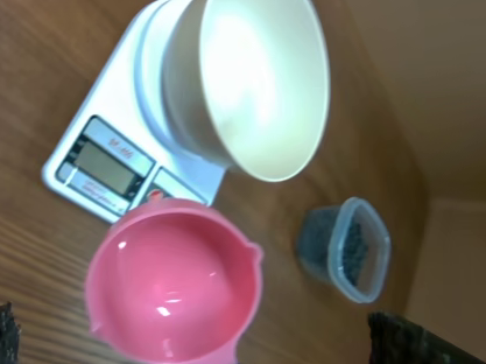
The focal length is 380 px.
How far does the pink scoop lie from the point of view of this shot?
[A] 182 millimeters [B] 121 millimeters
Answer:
A
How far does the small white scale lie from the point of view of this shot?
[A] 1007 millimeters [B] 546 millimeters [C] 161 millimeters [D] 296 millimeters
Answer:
D
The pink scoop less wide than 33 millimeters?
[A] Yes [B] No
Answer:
B
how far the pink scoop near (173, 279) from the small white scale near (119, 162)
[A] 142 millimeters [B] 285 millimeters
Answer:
A
